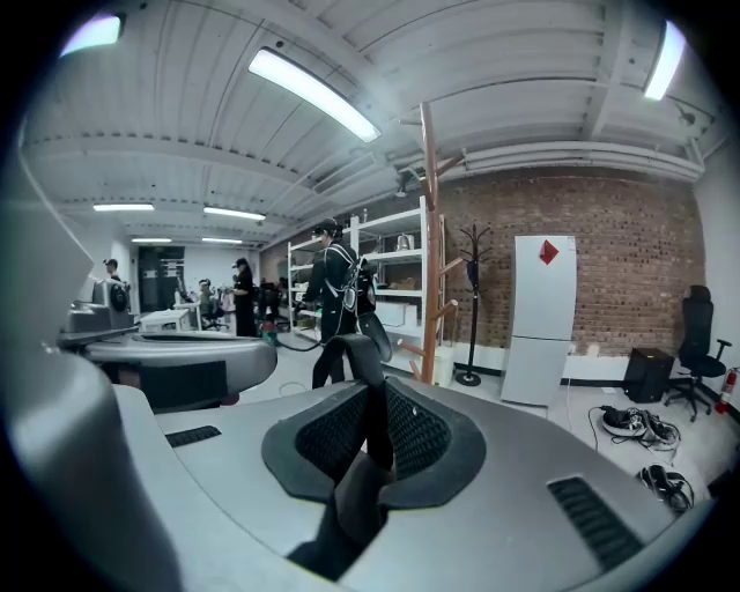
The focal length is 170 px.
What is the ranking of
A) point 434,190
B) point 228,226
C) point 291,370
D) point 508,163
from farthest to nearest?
point 228,226
point 291,370
point 508,163
point 434,190

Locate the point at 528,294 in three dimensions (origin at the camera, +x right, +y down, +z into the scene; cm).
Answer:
(119.0, -0.2, 112.4)

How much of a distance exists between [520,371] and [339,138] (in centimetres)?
302.5

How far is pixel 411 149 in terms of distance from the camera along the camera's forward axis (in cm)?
185.2

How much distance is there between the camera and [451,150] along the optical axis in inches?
69.74

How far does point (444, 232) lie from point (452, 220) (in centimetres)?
19.4

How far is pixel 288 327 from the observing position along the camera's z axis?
4.039m

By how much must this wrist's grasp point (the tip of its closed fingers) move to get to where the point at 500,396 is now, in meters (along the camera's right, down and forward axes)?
(1.196, 0.938, 1.248)

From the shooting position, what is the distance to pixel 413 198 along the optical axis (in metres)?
2.318

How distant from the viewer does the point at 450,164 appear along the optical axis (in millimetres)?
375

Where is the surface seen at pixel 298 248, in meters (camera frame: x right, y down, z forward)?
(-1.515, -0.893, 3.123)

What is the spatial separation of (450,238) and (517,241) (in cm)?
96.6

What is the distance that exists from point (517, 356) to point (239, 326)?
375.1 centimetres

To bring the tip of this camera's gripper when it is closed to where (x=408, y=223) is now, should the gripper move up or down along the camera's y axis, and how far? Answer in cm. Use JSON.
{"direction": "up", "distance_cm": 89.9}

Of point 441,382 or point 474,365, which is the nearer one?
point 441,382

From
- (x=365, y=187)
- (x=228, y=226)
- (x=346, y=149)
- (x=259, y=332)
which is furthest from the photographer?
(x=228, y=226)

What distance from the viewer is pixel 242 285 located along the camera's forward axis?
8.174ft

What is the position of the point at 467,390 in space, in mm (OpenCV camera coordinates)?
(920, 983, 1546)

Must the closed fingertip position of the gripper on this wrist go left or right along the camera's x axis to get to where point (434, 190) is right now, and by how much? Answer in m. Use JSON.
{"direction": "right", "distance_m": 0.154}

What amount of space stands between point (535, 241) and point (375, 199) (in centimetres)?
228.2

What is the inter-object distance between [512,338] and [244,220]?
5.846 meters

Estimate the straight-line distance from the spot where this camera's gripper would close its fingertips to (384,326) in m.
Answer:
1.892

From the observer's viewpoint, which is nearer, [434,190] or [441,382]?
[434,190]

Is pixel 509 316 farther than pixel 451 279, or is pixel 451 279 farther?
pixel 451 279

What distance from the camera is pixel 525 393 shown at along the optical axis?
112.4 centimetres

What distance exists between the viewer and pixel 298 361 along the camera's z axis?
2275mm

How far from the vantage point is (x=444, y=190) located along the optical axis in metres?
2.021
